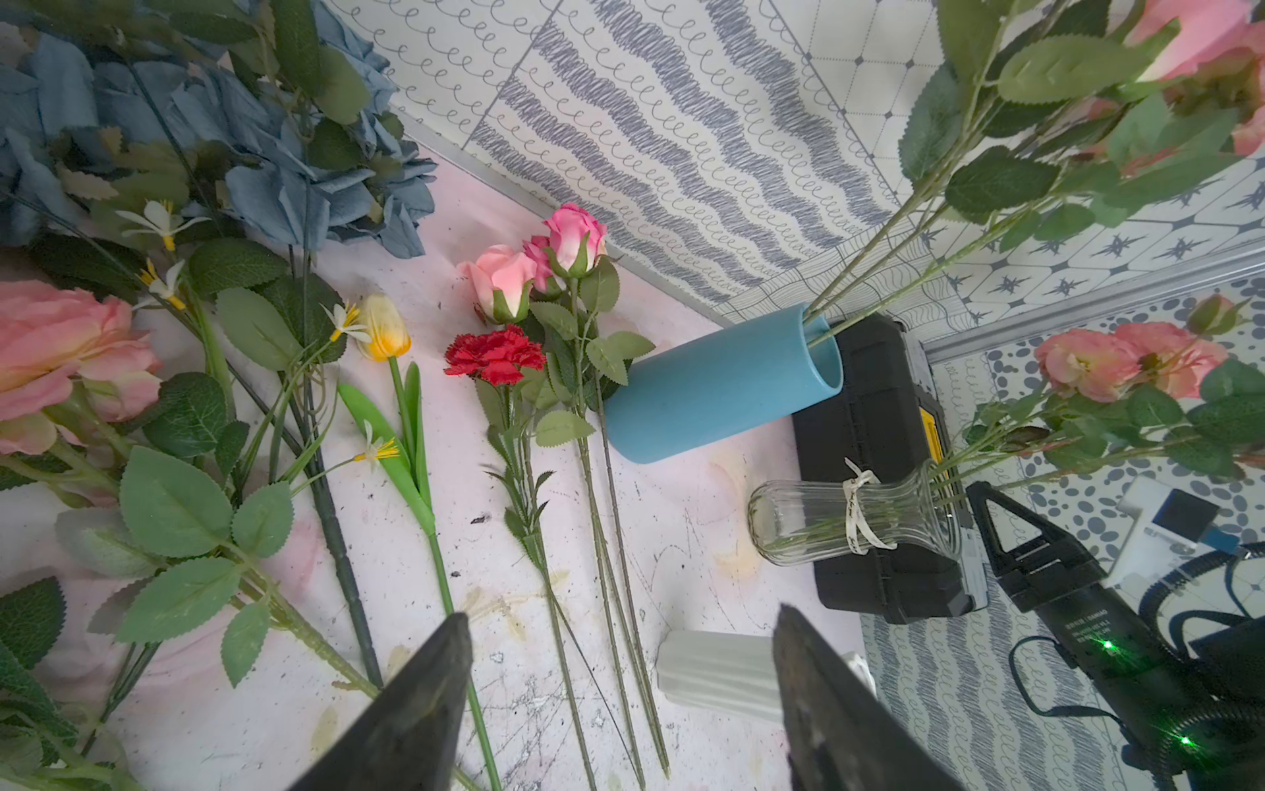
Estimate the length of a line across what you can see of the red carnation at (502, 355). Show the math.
Real size: about 6.7 cm
Opposite edges: (448, 367), (540, 348)
Apparent size = sqrt((540 - 448)^2 + (367 - 348)^2) = 94 px
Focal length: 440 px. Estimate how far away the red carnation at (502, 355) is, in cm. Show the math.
Distance from the camera = focal length * real size / apparent size = 440 * 6.7 / 94 = 31.4 cm
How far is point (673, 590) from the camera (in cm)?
46.5
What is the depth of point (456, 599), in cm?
31.6
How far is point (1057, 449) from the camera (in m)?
0.445
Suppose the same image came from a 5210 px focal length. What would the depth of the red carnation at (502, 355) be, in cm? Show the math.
Distance from the camera = focal length * real size / apparent size = 5210 * 6.7 / 94 = 371.4 cm
